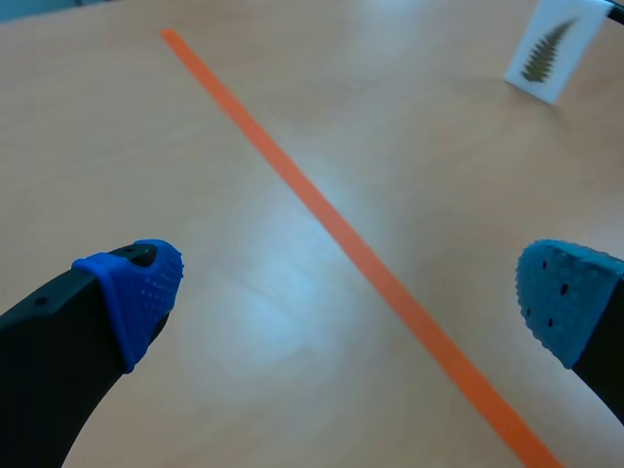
Seen from the camera, the surface at (304,2) lies at a depth of 0.518 meters.
The surface at (563,219) sits 0.359 meters from the camera.
A string stretched from the surface at (347,188) to the surface at (43,423) would measure 0.309 meters.
Ranking the surface at (388,134) and the surface at (43,423) by depth, the farther comes out as the surface at (388,134).
Of the surface at (347,188) and the surface at (364,318), the more distant from the viewpoint is the surface at (347,188).
The z-distance from the camera to the surface at (150,204) is 0.338 meters.
Straight-line distance, the surface at (150,204) to the surface at (364,318): 0.190 meters.
